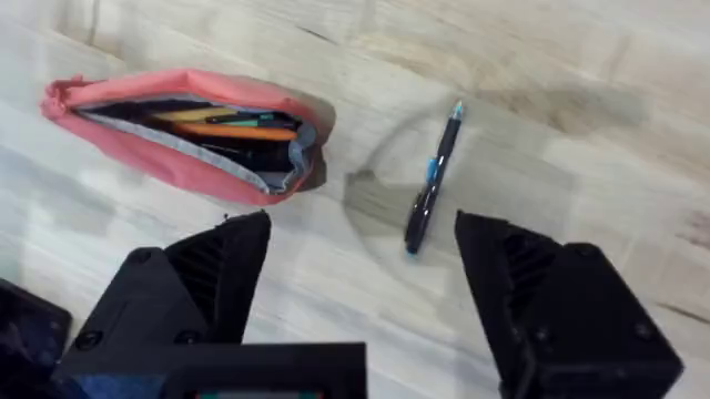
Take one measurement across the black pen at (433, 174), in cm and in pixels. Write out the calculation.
Actual span: about 14.1 cm
Endpoints: (408, 252), (457, 102)
Span in pixels = sqrt((457 - 408)^2 + (252 - 102)^2) = 158 px
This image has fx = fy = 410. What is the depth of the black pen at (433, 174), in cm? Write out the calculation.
Depth = focal length * actual span / span in pixels = 410 * 14.1 / 158 = 36.6 cm
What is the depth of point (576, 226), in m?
0.353
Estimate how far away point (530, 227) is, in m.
0.360
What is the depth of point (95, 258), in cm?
44.2
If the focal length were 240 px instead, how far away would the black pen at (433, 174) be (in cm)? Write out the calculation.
Depth = focal length * actual span / span in pixels = 240 * 14.1 / 158 = 21.4 cm
